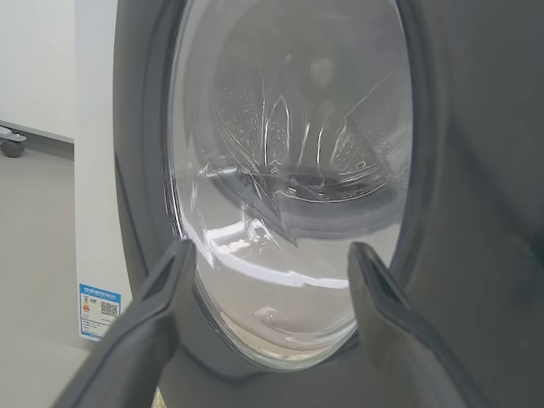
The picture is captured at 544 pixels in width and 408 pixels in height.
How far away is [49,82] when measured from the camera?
1103 millimetres

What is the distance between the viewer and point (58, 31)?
103.2cm

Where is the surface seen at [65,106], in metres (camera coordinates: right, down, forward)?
(-0.596, -0.280, 1.135)

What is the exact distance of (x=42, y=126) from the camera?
1172 mm

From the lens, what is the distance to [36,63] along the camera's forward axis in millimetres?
1078

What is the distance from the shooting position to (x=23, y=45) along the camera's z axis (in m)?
1.056

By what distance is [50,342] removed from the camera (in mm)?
641

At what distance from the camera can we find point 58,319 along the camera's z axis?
685 millimetres

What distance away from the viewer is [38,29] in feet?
3.391

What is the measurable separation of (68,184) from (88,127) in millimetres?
710

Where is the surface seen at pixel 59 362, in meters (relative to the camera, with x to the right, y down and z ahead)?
(-0.328, 0.245, 0.613)

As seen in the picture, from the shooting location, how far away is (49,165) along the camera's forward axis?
1.160 metres

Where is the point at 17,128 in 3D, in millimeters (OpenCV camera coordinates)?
(-774, -229, 1192)
